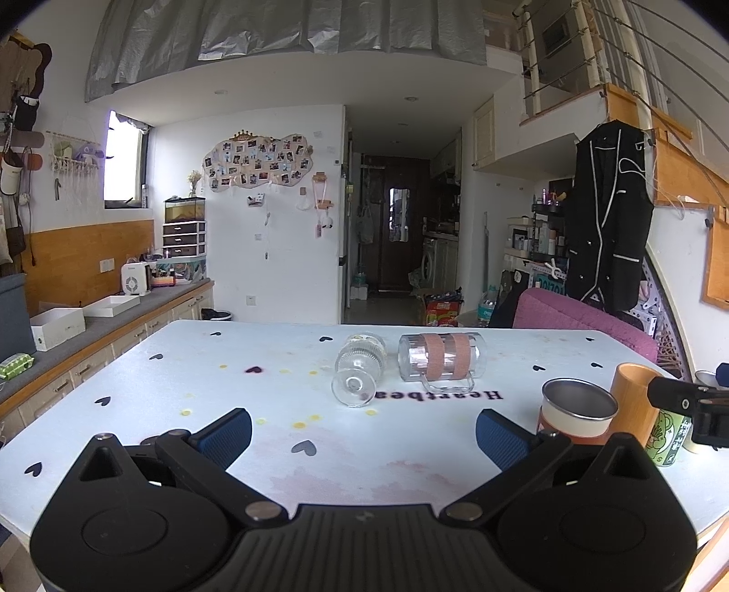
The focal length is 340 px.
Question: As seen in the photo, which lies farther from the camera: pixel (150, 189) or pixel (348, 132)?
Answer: Pixel (348, 132).

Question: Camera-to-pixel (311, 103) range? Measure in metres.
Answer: The camera is 2.18 m from pixel (311, 103).

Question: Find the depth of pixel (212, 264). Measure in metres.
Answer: Its depth is about 2.58 m.

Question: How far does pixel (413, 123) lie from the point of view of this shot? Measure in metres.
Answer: Its depth is about 2.65 m.

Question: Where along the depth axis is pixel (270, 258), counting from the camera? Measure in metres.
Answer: 2.60 m, roughly.

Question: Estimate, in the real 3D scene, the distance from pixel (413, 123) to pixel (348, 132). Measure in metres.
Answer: Best guess: 0.60 m.

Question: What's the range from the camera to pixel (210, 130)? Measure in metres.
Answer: It's 2.24 m away.

